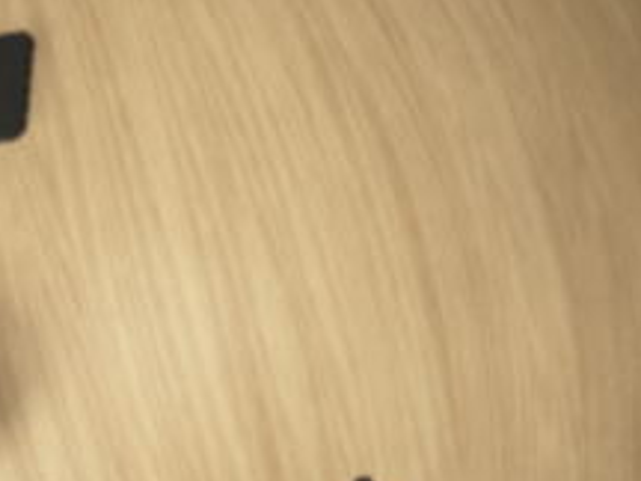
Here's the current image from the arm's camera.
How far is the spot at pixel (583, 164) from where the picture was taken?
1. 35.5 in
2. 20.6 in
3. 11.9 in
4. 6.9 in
3
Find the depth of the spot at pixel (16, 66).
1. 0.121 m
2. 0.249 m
2
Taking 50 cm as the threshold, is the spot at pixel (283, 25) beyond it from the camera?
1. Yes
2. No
2
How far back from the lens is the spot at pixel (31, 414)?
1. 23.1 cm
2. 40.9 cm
1
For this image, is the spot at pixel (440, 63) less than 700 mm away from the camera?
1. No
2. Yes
2
